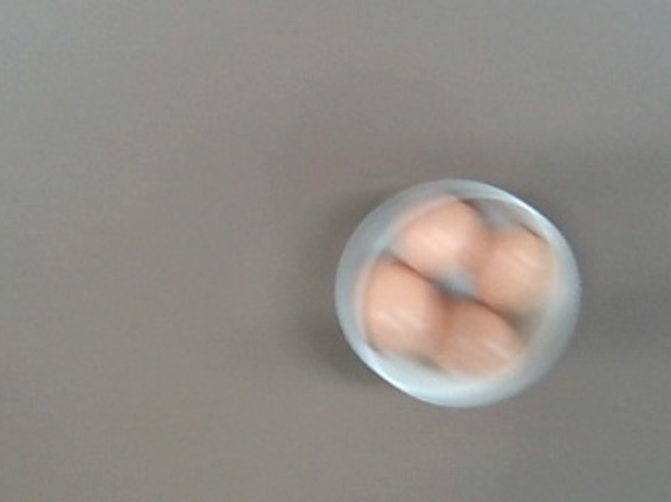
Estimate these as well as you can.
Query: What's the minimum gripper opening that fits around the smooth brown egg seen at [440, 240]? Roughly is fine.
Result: 0.04m
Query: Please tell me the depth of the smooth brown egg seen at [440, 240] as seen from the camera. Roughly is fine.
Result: 0.41m
